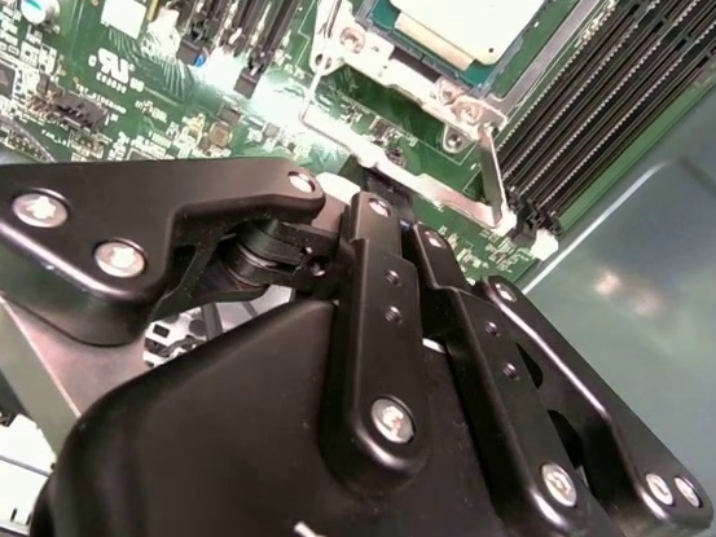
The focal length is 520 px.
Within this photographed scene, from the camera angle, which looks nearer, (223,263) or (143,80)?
(223,263)

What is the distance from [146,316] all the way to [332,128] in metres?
0.13

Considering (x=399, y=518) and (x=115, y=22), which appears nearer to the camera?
(x=399, y=518)

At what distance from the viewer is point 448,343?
103 mm

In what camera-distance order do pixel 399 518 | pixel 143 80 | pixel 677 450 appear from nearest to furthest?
pixel 399 518 → pixel 677 450 → pixel 143 80

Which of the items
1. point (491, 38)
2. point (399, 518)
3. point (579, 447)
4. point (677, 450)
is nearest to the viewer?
point (399, 518)

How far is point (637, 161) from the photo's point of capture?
19.2 centimetres

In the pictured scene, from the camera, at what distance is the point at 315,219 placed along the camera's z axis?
0.13m

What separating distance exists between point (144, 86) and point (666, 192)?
0.19m

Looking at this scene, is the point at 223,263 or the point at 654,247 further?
the point at 654,247

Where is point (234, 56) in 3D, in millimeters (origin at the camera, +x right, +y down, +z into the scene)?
(-40, -69, 164)

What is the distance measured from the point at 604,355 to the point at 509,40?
106mm

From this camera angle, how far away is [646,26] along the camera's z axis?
166mm

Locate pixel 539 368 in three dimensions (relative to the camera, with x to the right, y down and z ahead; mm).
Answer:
(40, 22, 114)

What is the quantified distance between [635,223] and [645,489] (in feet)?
0.40

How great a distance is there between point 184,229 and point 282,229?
2.8cm

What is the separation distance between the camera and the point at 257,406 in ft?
0.22

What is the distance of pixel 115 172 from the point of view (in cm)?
8.6

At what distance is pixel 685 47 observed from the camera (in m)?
0.17

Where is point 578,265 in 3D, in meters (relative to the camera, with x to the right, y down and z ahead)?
(0.085, -0.001, 0.202)

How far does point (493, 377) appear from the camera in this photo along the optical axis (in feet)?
0.29

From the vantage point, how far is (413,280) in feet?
0.35
